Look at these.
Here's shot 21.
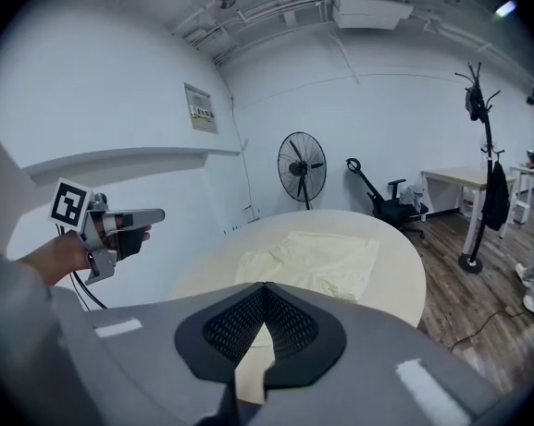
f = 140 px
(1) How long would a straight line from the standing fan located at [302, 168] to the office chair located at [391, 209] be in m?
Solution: Around 1.10m, point to point.
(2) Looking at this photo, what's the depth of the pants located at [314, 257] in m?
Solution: The pants located at [314, 257] sit about 0.46m away.
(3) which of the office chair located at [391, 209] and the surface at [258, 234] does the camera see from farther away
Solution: The office chair located at [391, 209] is further away.
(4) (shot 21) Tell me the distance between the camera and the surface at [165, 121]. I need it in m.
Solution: The camera is 0.82m from the surface at [165, 121].
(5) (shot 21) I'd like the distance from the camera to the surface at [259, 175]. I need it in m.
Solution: About 1.99m from the camera.
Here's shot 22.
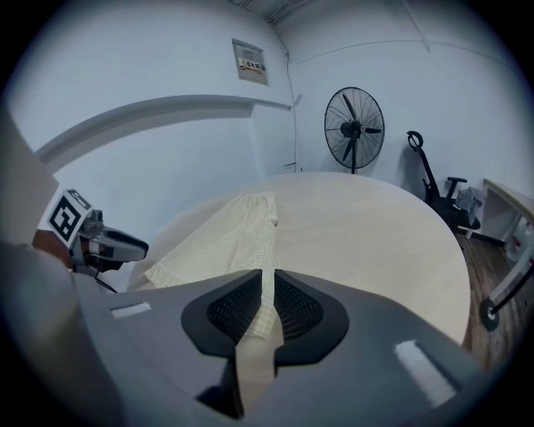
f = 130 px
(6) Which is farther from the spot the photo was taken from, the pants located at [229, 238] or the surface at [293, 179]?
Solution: Probably the surface at [293, 179].
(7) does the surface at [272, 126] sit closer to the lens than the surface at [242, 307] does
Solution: no
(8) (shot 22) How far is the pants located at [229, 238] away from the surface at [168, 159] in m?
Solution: 0.92m or so.
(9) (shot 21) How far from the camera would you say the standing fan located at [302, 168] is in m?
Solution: The depth is 1.48m.
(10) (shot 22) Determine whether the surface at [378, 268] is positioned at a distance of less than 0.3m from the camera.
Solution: yes
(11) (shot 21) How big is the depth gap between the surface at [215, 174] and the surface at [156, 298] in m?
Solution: 0.76m more distance.
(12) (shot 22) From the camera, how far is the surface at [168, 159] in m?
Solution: It's about 0.77m away.
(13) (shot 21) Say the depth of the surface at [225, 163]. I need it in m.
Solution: Roughly 1.63m.
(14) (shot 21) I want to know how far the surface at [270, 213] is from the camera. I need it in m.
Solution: Roughly 2.15m from the viewpoint.
